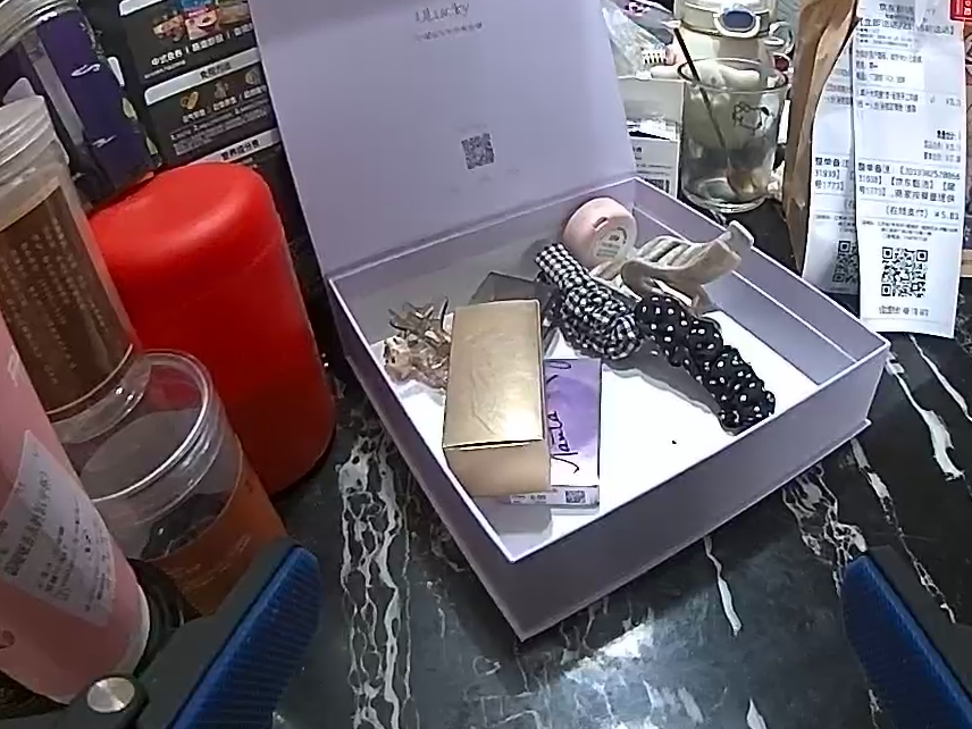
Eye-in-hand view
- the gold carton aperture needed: 0.045 metres
